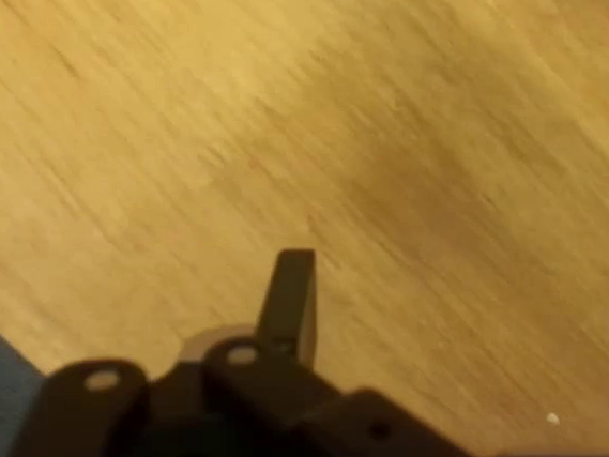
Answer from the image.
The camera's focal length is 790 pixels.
Between pixel [252, 200] and pixel [546, 18], the one lying at greater depth is pixel [252, 200].
The image puts pixel [42, 67] at a depth of 0.18 meters.
The camera depth at pixel [482, 337] is 0.18 meters.
The distance from the camera to pixel [127, 59] is 0.17 meters.
distance from pixel [318, 52] to pixel [252, 200] is roughly 0.04 meters
A string stretched from pixel [482, 337] to pixel [199, 88] would measure 0.09 meters.
